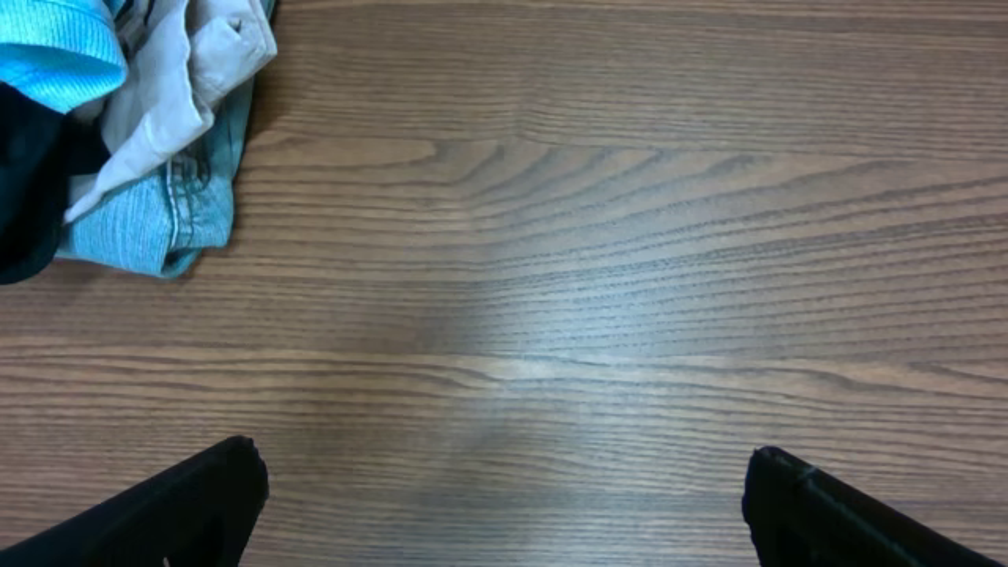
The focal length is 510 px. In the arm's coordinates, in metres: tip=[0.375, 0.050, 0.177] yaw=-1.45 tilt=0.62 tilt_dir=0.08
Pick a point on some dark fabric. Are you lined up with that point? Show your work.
Dark fabric: pixel (37, 191)
Going straight down, the gripper lands at: (494, 401)
Gap right in the image: about -0.200 m
Gap up in the image: about 0.092 m
Image right, in the arm's axes = (cos(yaw), sin(yaw)) = (cos(-1.45), sin(-1.45)) = (0.121, -0.993)
Image up, in the arm's axes = (-sin(yaw), cos(yaw)) = (0.993, 0.121)
Move = gap right * image right + gap up * image up = -0.200 * (0.121, -0.993) + 0.092 * (0.993, 0.121) = (0.067, 0.210) m
New position = tip + move = (0.375, 0.050) + (0.067, 0.210) = (0.442, 0.260) m
Distance to move = sqrt(0.067^2 + 0.210^2) = 0.220 m
Lined up (within 0.02 m)? 0.220 >= 0.02, so no
